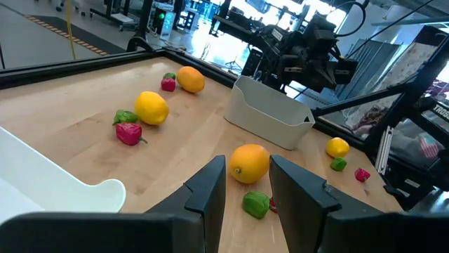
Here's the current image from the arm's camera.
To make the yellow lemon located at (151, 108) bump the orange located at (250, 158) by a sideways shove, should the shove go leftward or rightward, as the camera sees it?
rightward
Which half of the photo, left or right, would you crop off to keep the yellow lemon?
right
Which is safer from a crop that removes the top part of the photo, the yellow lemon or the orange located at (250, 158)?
the orange
